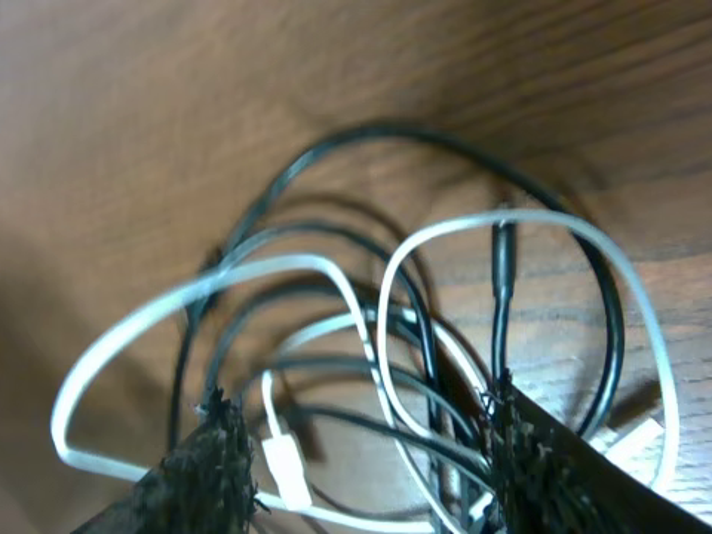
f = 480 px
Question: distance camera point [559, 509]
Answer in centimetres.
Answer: 6.2

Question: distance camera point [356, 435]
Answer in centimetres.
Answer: 19.6

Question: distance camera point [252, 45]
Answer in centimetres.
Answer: 19.2

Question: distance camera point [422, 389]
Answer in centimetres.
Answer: 17.7

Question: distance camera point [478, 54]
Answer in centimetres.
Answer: 16.0

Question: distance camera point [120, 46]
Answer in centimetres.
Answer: 21.8

